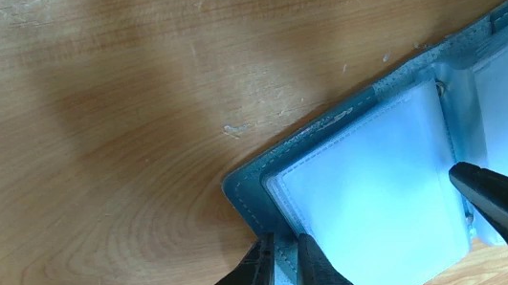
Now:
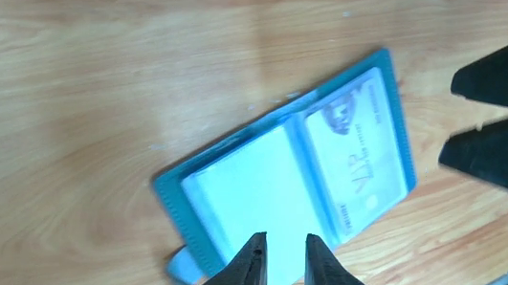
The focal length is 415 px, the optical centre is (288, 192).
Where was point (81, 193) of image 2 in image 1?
[124, 200]
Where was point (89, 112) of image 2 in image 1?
[126, 79]
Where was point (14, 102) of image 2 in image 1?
[2, 70]
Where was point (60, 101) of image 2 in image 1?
[77, 64]
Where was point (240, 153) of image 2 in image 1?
[362, 137]
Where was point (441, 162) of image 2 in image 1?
moved
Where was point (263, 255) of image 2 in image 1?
on the gripper
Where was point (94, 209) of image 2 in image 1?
[144, 220]
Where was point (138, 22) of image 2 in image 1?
out of view
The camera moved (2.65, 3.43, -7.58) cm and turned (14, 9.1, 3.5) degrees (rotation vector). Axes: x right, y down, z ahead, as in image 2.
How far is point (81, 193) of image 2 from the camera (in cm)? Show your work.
Same point in image 1: (124, 200)
Lens distortion: small
Corrected for the turn = (124, 200) rotated by (-14, -9.1, -3.5) degrees = (37, 323)
Shift in y = 323 - 193 = 130 px
Pixels from centre = 323 - 192 = 131 px
Depth = (focal length × move down - pixels from centre × move ahead) / shift = (415 × 3.43 - 131 × (-7.58)) / 130 = (1423.45 - (-992.98)) / 130 = 2416.43 / 130 = 18.6 cm
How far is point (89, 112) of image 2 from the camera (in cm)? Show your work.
Same point in image 1: (126, 79)
Lens distortion: small
Corrected for the turn = (126, 79) rotated by (-14, -9.1, -3.5) degrees = (47, 191)
Shift in y = 191 - 112 = 79 px
Pixels from centre = 191 - 192 = -1 px
Depth = (focal length × move down - pixels from centre × move ahead) / shift = (415 × 3.43 - (-1) × (-7.58)) / 79 = (1423.45 - 7.58) / 79 = 1415.87 / 79 = 17.9 cm
